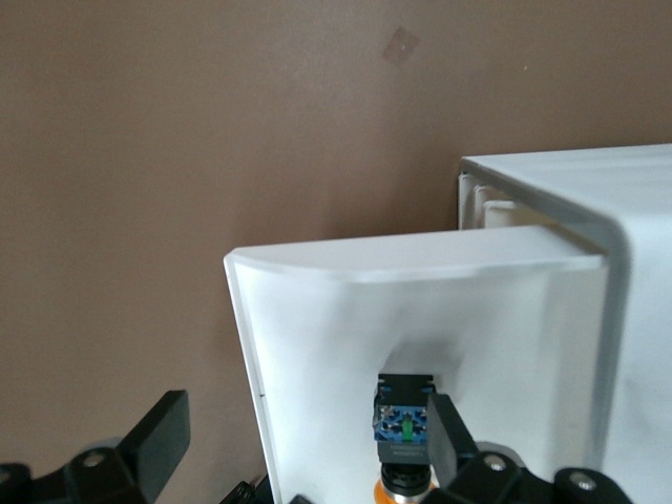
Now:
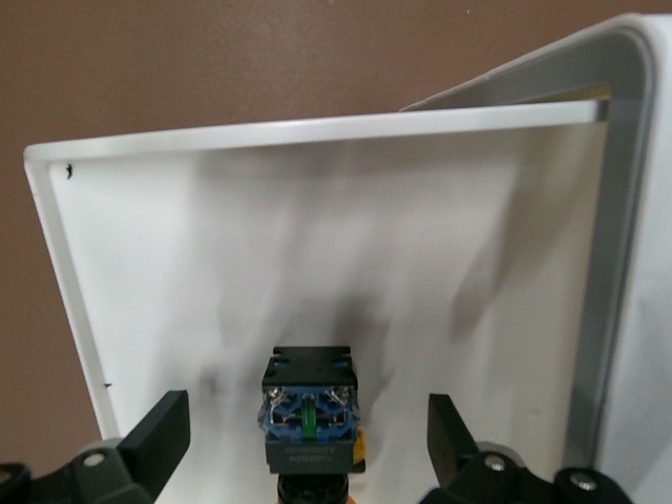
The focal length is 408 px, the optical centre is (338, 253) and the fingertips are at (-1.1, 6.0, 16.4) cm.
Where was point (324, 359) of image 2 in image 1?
[416, 385]
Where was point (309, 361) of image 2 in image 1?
[405, 387]
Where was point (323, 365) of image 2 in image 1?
[415, 390]
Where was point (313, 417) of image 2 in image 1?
[410, 426]
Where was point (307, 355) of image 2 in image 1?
[403, 382]
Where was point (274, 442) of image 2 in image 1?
[383, 441]
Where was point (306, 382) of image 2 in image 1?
[405, 403]
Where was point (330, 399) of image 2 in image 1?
[421, 414]
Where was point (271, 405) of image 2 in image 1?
[381, 417]
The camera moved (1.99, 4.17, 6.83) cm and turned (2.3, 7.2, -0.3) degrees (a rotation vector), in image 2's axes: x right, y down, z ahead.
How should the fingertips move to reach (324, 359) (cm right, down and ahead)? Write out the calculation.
In image 1: (416, 385)
Lens distortion: small
With the camera's turn undone = (416, 385) rotated by (-2.3, -7.2, 0.3) degrees = (364, 401)
Disparity in y = 401 - 359 = 42 px
Pixels from centre = 401 - 253 = 148 px
Depth = (focal length × move down - pixels from centre × move ahead) / disparity = (408 × 4.17 - 148 × 6.83) / 42 = (1701.36 - 1010.84) / 42 = 690.52 / 42 = 16.4 cm
Right of the camera = (x - centre x) × depth / focal length = (324 - 338) × 16.4 / 408 = -0.6 cm
Down from the camera = (y - centre y) × depth / focal length = (359 - 253) × 16.4 / 408 = 4.3 cm
From the fingertips = (right, down, depth) - fingertips = (-0.6, 4.3, 16.4) - (-1.1, 6.0, 16.4) = (0.5, -1.7, 0.0) cm
Between the fingers? maybe
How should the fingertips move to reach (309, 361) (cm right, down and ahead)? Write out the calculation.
In image 1: (405, 387)
Lens distortion: small
With the camera's turn undone = (405, 387) rotated by (-2.3, -7.2, 0.3) degrees = (353, 404)
Disparity in x = 353 - 309 = 44 px
Pixels from centre = 353 - 338 = 15 px
Depth = (focal length × move right - pixels from centre × move ahead) / disparity = (408 × 1.99 - 15 × 6.83) / 44 = (811.92 - 102.45) / 44 = 709.47 / 44 = 16.1 cm
Right of the camera = (x - centre x) × depth / focal length = (309 - 338) × 16.1 / 408 = -1.1 cm
Down from the camera = (y - centre y) × depth / focal length = (361 - 253) × 16.1 / 408 = 4.3 cm
From the fingertips = (right, down, depth) - fingertips = (-1.1, 4.3, 16.1) - (-1.1, 6.0, 16.4) = (0.0, -1.7, -0.3) cm
Between the fingers? maybe
